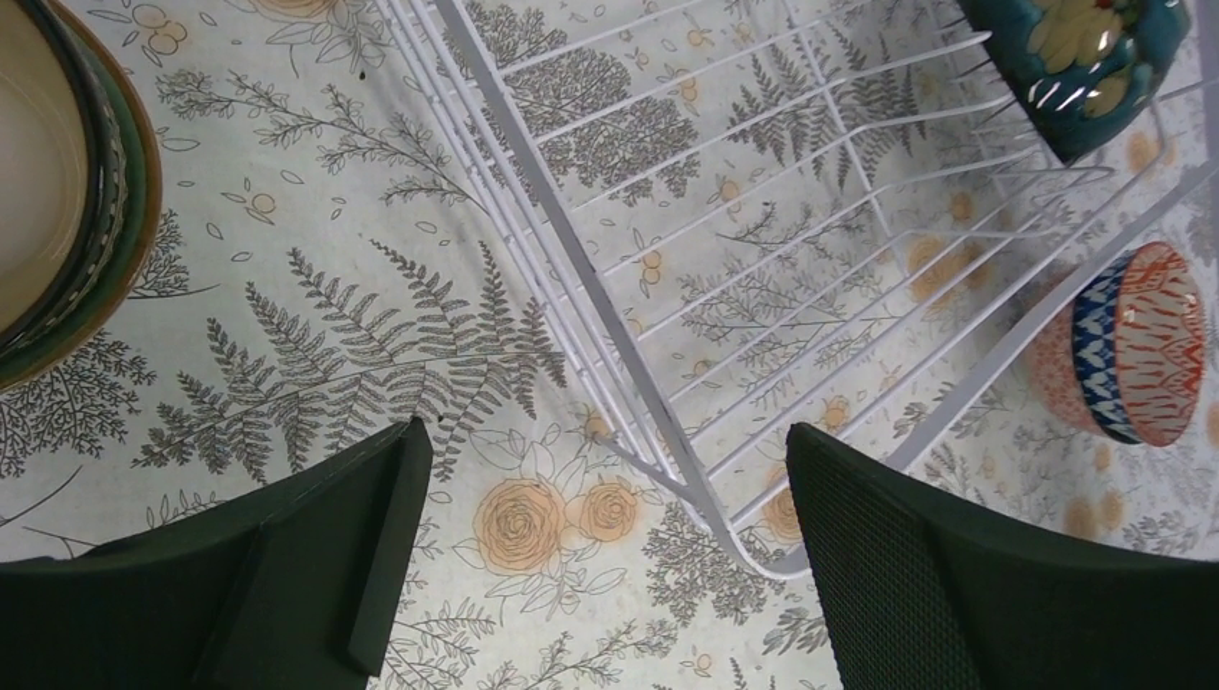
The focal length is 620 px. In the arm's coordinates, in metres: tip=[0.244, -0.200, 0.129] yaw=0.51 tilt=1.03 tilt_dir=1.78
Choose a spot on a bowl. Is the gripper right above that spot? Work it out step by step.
Bowl: pixel (1162, 316)
Spot straight below the gripper: (479, 420)
Gap right in the picture ≈ 0.383 m
Gap up in the picture ≈ 0.061 m
Picture right, in the arm's axes = (cos(yaw), sin(yaw)) = (cos(0.51), sin(0.51)) = (0.873, 0.488)
Picture up, in the arm's axes = (-sin(yaw), cos(yaw)) = (-0.488, 0.873)
Move = gap right × picture right + gap up × picture up = 0.383 × (0.873, 0.488) + 0.061 × (-0.488, 0.873) = (0.305, 0.240) m
Goal = tip + move = (0.244, -0.200) + (0.305, 0.240) = (0.549, 0.040) m
Distance to move = √(0.305² + 0.240²) = 0.388 m
Lined up (within 0.02 m)? 0.388 ≥ 0.02, so no
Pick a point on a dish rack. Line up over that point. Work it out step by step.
Dish rack: pixel (1018, 161)
Spot straight below the gripper: (479, 420)
Gap right in the picture ≈ 0.369 m
Gap up in the picture ≈ 0.176 m
Picture right, in the arm's axes = (cos(yaw), sin(yaw)) = (cos(0.51), sin(0.51)) = (0.873, 0.488)
Picture up, in the arm's axes = (-sin(yaw), cos(yaw)) = (-0.488, 0.873)
Move = gap right × picture right + gap up × picture up = 0.369 × (0.873, 0.488) + 0.176 × (-0.488, 0.873) = (0.236, 0.334) m
Goal = tip + move = (0.244, -0.200) + (0.236, 0.334) = (0.480, 0.134) m
Distance to move = √(0.236² + 0.334²) = 0.409 m
Lined up to begin with (within 0.02 m)? 0.409 ≥ 0.02, so no
